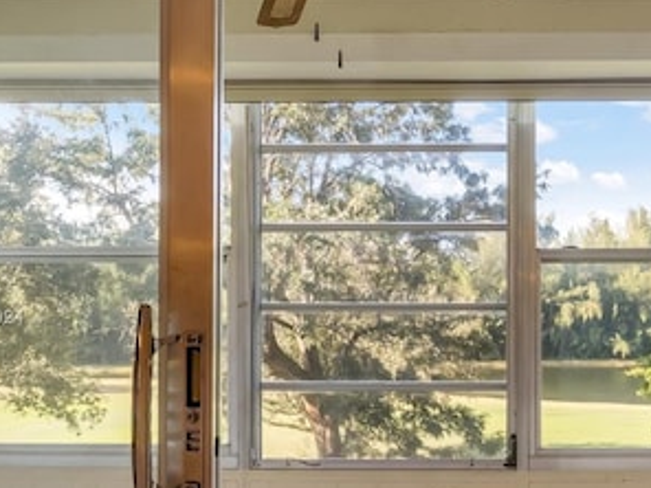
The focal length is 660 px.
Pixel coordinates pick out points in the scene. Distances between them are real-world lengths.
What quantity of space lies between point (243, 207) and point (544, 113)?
56.8 inches

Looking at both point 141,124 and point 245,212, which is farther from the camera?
point 245,212

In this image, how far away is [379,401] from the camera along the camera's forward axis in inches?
118

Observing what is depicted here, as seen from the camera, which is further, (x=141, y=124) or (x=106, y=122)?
(x=106, y=122)

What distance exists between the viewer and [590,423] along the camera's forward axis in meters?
2.82

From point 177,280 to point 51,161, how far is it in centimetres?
203

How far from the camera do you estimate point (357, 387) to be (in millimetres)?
3016

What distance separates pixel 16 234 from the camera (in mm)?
3164

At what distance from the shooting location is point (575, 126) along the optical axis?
2962 mm

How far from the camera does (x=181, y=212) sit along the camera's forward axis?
112 centimetres

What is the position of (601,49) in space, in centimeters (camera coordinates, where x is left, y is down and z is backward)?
(-113, -79, -265)

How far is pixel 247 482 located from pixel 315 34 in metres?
1.97

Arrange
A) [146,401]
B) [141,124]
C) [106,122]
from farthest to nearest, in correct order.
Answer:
[106,122], [141,124], [146,401]

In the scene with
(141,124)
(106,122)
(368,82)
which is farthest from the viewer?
(368,82)

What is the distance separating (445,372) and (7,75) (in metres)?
2.21

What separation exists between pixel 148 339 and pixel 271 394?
204 cm

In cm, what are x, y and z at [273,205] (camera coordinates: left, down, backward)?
(21, -16, -317)

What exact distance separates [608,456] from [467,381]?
0.74 meters

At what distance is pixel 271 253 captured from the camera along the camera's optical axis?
10.4 feet

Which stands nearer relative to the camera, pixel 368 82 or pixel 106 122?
pixel 106 122

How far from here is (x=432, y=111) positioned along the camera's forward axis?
307 centimetres

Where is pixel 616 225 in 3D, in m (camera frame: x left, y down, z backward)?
(-1.34, -0.09, -2.89)

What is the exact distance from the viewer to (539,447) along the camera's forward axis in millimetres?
2841
